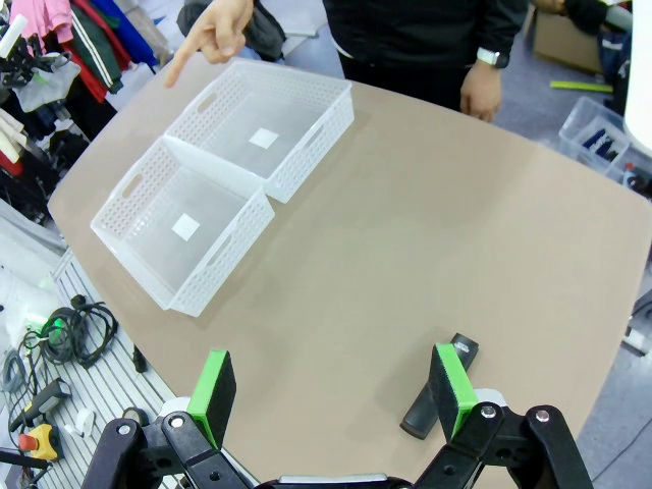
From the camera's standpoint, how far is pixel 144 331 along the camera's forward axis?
528 mm

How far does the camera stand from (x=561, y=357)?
35.4 cm

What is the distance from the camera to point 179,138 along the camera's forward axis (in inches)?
25.26

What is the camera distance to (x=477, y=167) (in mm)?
493

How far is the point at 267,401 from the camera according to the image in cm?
43.0

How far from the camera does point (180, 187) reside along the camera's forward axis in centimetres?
64.1

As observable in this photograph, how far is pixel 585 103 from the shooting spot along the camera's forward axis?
1.363 meters

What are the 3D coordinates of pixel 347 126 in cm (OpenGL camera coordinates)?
(3.5, 20.5, -58.7)

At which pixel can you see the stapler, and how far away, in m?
[417,418], 0.356 m

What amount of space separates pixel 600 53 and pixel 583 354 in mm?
1951

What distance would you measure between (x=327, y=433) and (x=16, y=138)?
6.535ft

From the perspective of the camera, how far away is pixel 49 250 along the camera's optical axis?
1.806 metres

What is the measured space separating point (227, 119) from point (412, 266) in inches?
18.81

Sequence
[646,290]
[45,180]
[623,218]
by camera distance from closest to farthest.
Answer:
[623,218], [646,290], [45,180]

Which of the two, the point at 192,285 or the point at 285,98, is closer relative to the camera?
the point at 192,285

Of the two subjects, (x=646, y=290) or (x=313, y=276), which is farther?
(x=646, y=290)

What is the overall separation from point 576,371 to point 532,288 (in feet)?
0.377

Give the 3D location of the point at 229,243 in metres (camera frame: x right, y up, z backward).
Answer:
(-0.131, 0.010, -0.490)
